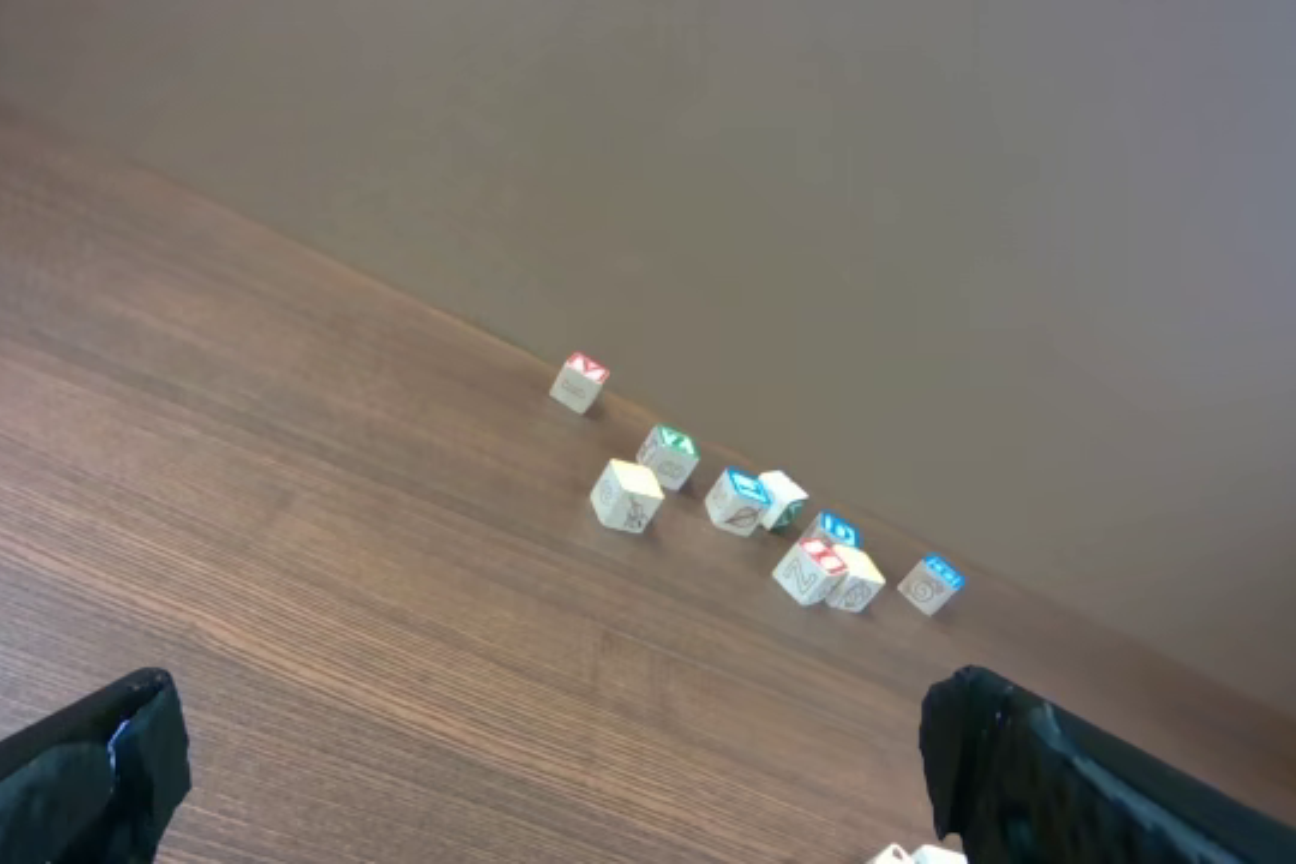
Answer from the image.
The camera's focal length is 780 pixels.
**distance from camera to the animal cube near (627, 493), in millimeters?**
approximately 458 millimeters

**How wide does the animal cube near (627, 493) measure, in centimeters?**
approximately 3.6 centimeters

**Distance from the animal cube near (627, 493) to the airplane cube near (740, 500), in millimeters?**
approximately 103 millimeters

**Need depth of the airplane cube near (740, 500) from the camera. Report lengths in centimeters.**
approximately 52.2 centimeters

